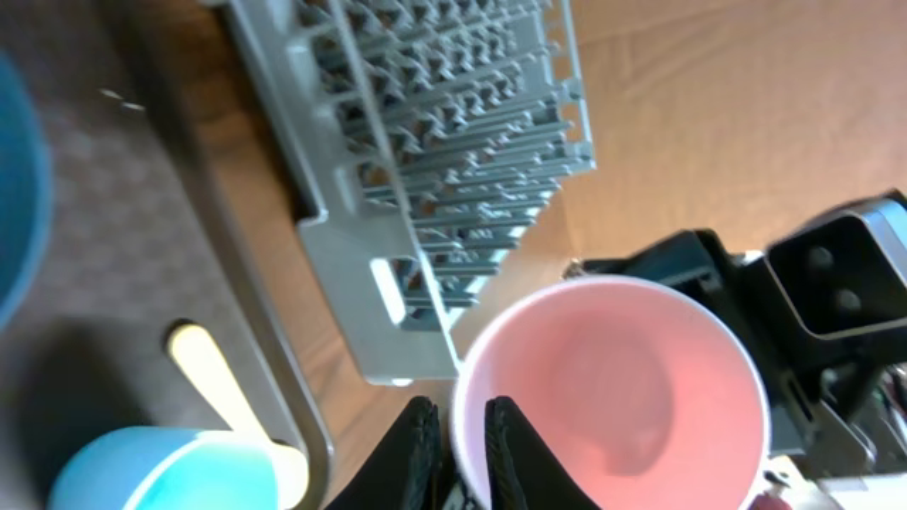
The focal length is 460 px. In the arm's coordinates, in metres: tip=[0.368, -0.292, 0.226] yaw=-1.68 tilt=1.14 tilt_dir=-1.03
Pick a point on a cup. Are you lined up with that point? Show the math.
Cup: pixel (149, 468)
Spot straight below the gripper: (22, 356)
Offset right in the image: about 0.020 m
Offset up in the image: about -0.041 m
Image right, in the arm's axes = (cos(yaw), sin(yaw)) = (cos(-1.68), sin(-1.68)) = (-0.109, -0.994)
Image up, in the arm's axes = (-sin(yaw), cos(yaw)) = (0.994, -0.109)
Move = offset right * image right + offset up * image up = 0.020 * (-0.109, -0.994) + (-0.041) * (0.994, -0.109) = (-0.043, -0.015) m
Goal = tip + move = (0.368, -0.292) + (-0.043, -0.015) = (0.325, -0.307) m
Length of the move = sqrt((-0.043)^2 + (-0.015)^2) = 0.046 m
Lined up (within 0.02 m)? 0.046 >= 0.02, so no
